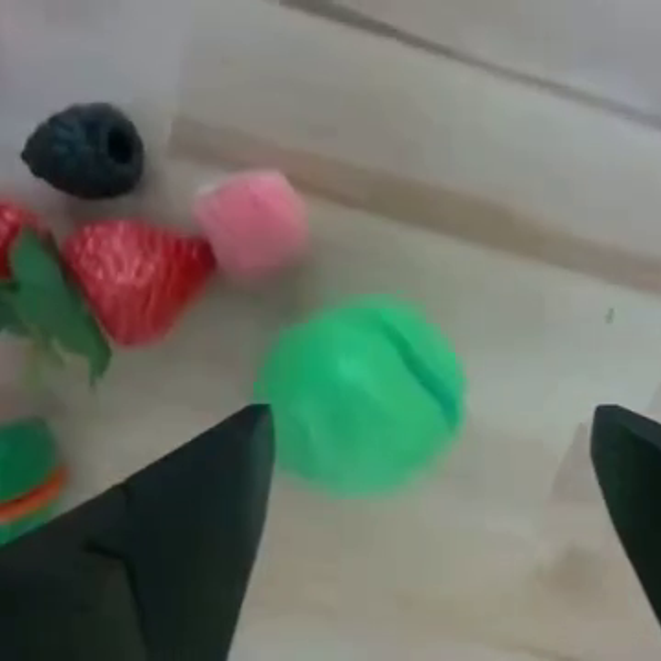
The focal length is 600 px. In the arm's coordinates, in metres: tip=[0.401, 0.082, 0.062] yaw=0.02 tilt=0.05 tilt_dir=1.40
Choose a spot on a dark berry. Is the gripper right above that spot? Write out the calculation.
Dark berry: pixel (85, 149)
Spot straight below the gripper: (427, 315)
Error right in the picture ≈ -0.083 m
Error up in the picture ≈ 0.049 m
Picture right, in the arm's axes = (cos(yaw), sin(yaw)) = (cos(0.02), sin(0.02)) = (1.000, 0.020)
Picture up, in the arm's axes = (-sin(yaw), cos(yaw)) = (-0.020, 1.000)
Move = error right × picture right + error up × picture up = -0.083 × (1.000, 0.020) + 0.049 × (-0.020, 1.000) = (-0.084, 0.047) m
Target = tip + move = (0.401, 0.082) + (-0.084, 0.047) = (0.317, 0.129) m
Distance to move = √((-0.084)² + 0.047²) = 0.096 m
Lined up (within 0.02 m)? 0.096 ≥ 0.02, so no
